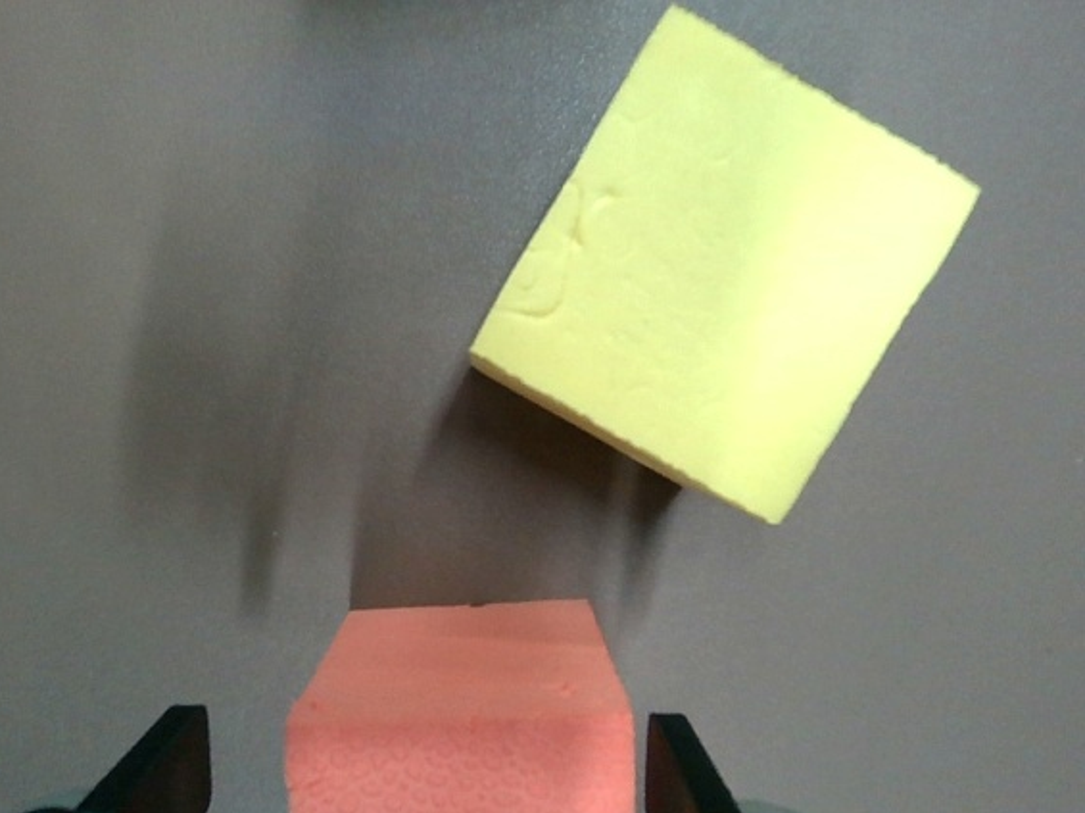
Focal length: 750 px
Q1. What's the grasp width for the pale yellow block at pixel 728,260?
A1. 2.3 in

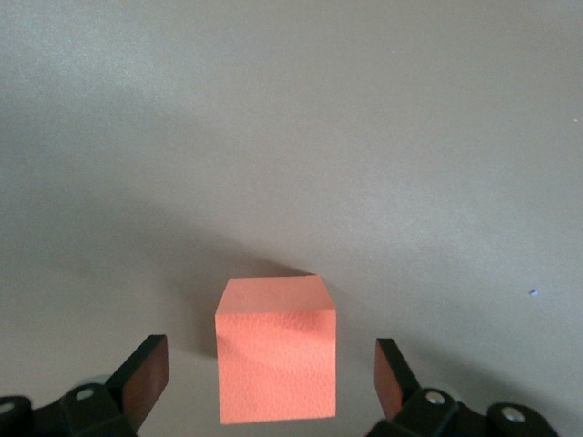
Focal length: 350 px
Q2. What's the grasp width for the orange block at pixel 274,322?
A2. 2.3 in

